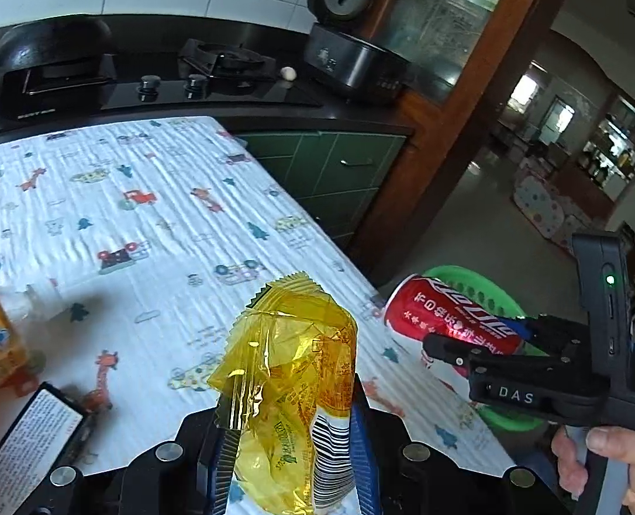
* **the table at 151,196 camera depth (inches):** 14.8
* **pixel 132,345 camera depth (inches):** 9.6
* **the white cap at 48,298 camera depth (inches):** 9.4
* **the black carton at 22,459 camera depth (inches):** 5.3
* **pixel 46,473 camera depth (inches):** 5.4
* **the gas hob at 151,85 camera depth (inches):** 24.0
